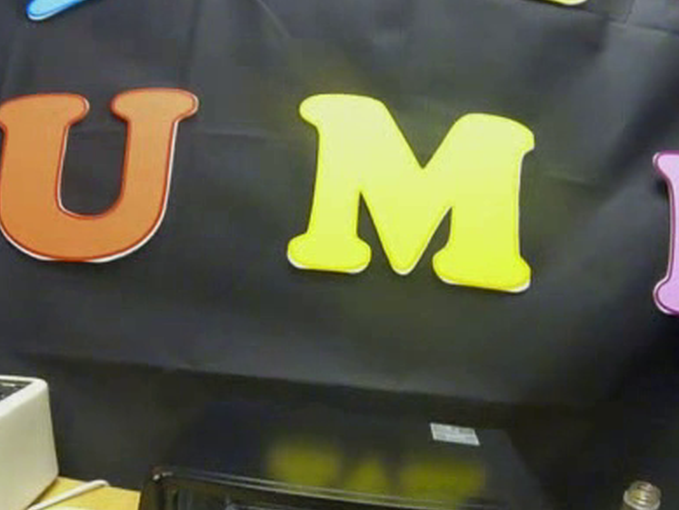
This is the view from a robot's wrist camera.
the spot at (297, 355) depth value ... 784 mm
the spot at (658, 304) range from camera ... 794 mm
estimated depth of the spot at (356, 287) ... 805 mm
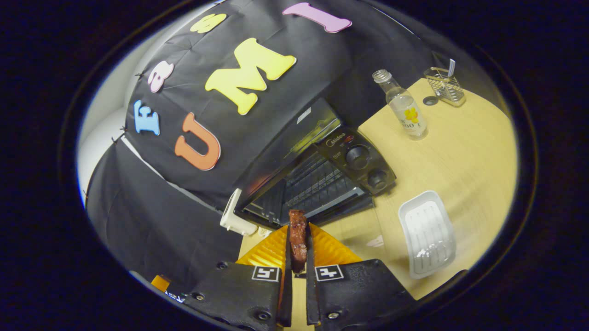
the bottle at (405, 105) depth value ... 208 mm
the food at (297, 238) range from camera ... 98 mm
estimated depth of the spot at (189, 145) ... 653 mm
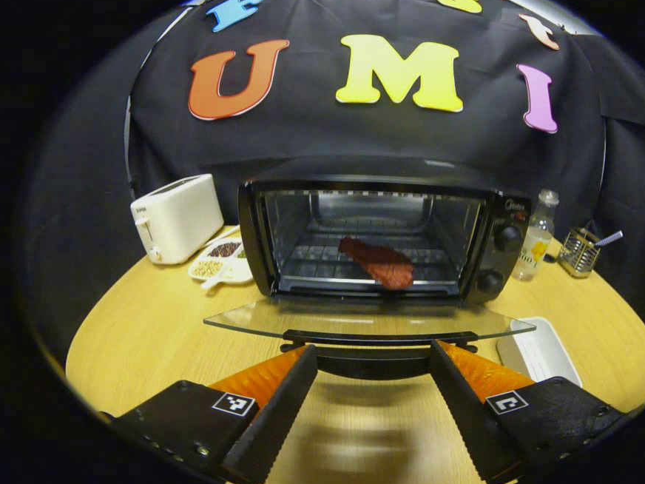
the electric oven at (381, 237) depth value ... 428 mm
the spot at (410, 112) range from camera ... 520 mm
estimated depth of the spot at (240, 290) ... 386 mm
